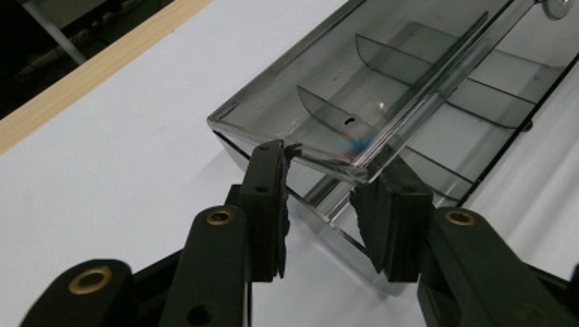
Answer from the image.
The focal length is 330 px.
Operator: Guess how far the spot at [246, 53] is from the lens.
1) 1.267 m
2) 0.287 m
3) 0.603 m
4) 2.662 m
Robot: 2)
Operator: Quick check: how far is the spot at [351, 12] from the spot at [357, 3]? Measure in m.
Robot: 0.008 m
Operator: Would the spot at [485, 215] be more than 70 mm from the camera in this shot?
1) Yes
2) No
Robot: 1)
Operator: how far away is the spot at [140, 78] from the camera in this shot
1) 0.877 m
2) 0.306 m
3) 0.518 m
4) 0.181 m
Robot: 2)
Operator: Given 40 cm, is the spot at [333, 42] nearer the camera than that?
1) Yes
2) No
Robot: 1)
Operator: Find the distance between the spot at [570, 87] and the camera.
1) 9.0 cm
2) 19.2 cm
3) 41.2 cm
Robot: 2)
